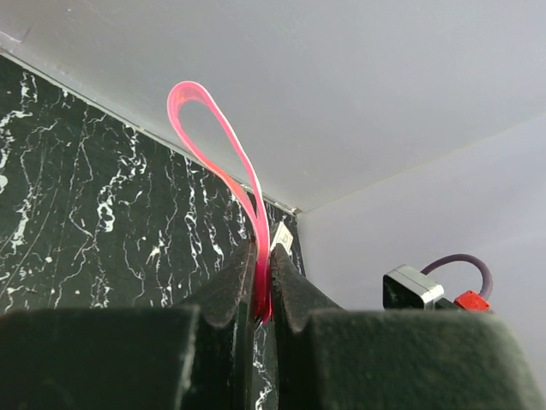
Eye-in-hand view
[request] Of point [134, 134] and point [18, 47], is the latter farther from the camera? Yes or no?
[reply] No
[request] Depth estimate for point [112, 164], please. Answer in millimeters. Leave out the unit.
[reply] 497
[request] hey which is further back, point [101, 241] or point [12, 222]
[reply] point [101, 241]
[request] From point [112, 164], how far is point [134, 134], in millimeters? Leave out the unit.
[reply] 85
[request] How far does the camera sit from point [387, 29], in millimeters? Leave out the unit.
[reply] 518
